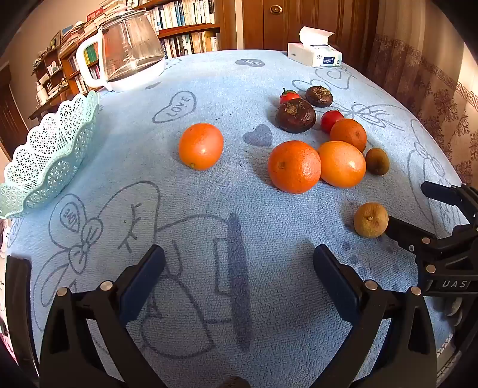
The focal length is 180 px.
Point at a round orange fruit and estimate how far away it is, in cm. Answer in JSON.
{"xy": [294, 163], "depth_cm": 11.5}
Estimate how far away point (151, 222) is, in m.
0.125
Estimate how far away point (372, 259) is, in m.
0.099
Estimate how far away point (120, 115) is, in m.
0.221
